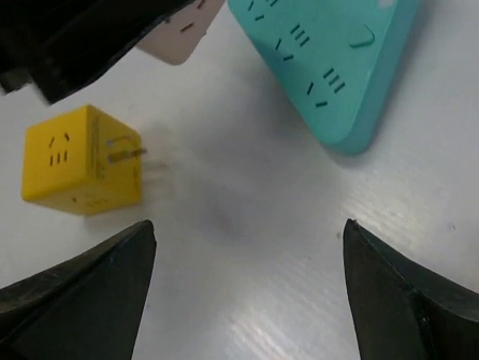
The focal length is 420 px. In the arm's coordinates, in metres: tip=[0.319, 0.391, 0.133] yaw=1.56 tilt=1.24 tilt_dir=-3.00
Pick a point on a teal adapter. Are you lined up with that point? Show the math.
Teal adapter: pixel (329, 16)
Spot straight below the gripper: (332, 271)
Gap right in the image ≈ 0.016 m
Gap up in the image ≈ 0.146 m
Image right, in the arm's axes = (cos(yaw), sin(yaw)) = (cos(1.56), sin(1.56)) = (0.011, 1.000)
Image up, in the arm's axes = (-sin(yaw), cos(yaw)) = (-1.000, 0.011)
Move = gap right × image right + gap up × image up = 0.016 × (0.011, 1.000) + 0.146 × (-1.000, 0.011) = (-0.146, 0.018) m
New position = tip + move = (0.319, 0.391) + (-0.146, 0.018) = (0.173, 0.409) m
Distance to move = √((-0.146)² + 0.018²) = 0.147 m
Lined up (within 0.02 m)? 0.147 ≥ 0.02, so no
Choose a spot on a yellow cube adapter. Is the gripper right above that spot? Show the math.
Yellow cube adapter: pixel (83, 155)
Spot straight below the gripper: (332, 271)
Gap right in the image ≈ -0.147 m
Gap up in the image ≈ 0.073 m
Image right, in the arm's axes = (cos(yaw), sin(yaw)) = (cos(1.56), sin(1.56)) = (0.011, 1.000)
Image up, in the arm's axes = (-sin(yaw), cos(yaw)) = (-1.000, 0.011)
Move = gap right × image right + gap up × image up = -0.147 × (0.011, 1.000) + 0.073 × (-1.000, 0.011) = (-0.075, -0.146) m
New position = tip + move = (0.319, 0.391) + (-0.075, -0.146) = (0.244, 0.245) m
Distance to move = √((-0.075)² + (-0.146)²) = 0.164 m
Lined up (within 0.02 m)? 0.164 ≥ 0.02, so no
